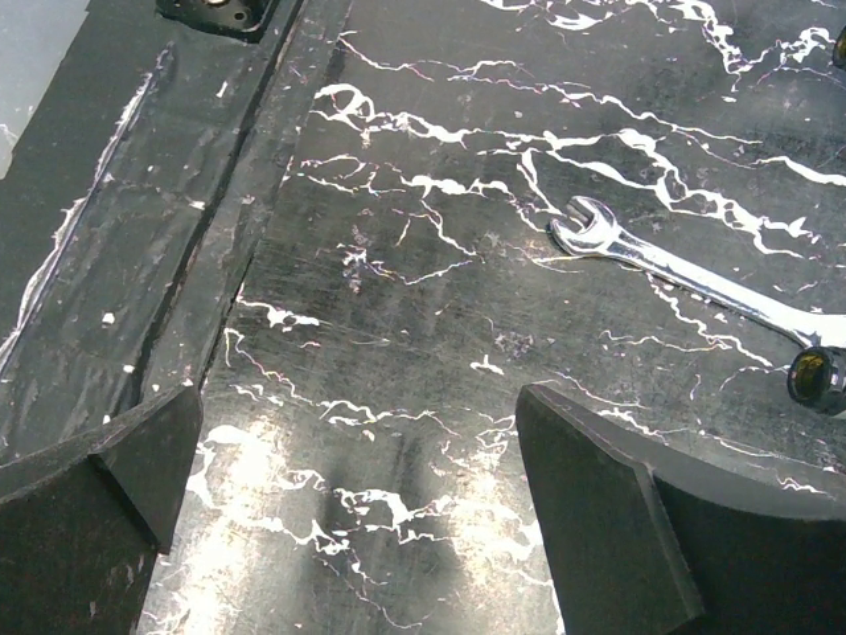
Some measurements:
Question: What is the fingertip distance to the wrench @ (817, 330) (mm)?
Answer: 267 mm.

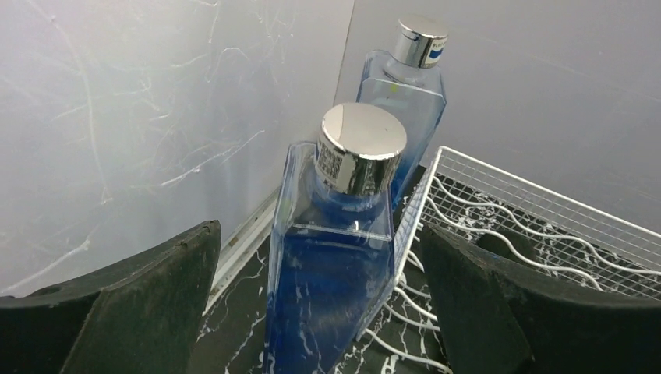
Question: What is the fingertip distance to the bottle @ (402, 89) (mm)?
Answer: 128 mm.

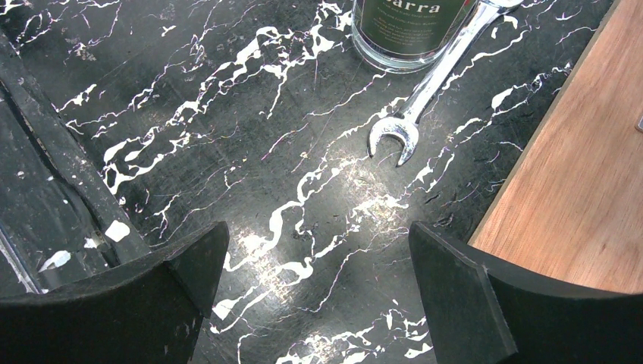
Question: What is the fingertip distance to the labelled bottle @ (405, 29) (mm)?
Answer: 168 mm.

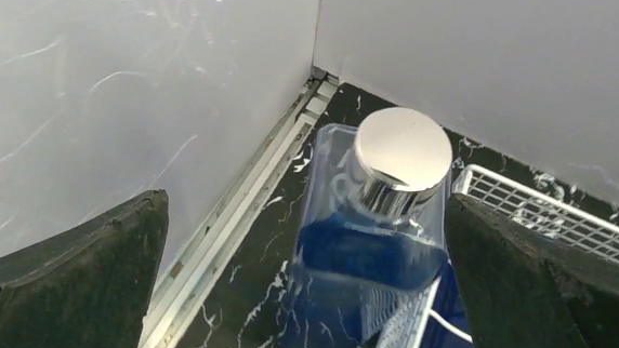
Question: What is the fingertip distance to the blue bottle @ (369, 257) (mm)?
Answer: 48 mm.

